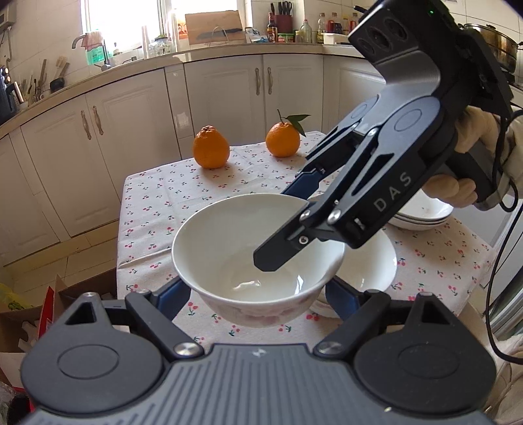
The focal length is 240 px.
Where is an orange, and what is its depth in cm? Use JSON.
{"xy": [211, 151], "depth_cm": 48.5}
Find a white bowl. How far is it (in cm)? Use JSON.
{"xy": [215, 245], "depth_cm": 18.4}
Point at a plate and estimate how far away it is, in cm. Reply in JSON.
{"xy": [425, 208], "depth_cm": 36.0}
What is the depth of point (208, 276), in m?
0.168
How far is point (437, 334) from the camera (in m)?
0.053
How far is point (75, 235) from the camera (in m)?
1.057
